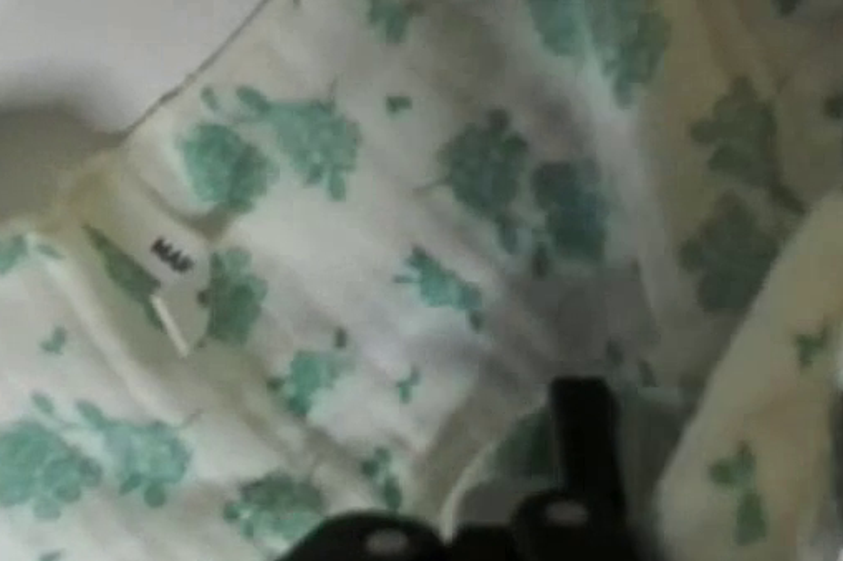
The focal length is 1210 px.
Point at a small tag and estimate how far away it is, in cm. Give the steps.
Location: (118, 207)
Endpoints: (95, 170), (206, 314)
Span in the image = √((206 − 95)² + (314 − 170)²) = 182 px
True span ≈ 2.5 cm
Distance from the camera = focal length × true span ÷ span in the image = 1210 × 2.5 ÷ 182 = 16.6 cm
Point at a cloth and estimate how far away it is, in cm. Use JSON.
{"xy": [765, 86], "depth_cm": 15.3}
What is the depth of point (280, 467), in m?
0.177
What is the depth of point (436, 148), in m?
0.164
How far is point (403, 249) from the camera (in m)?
0.170
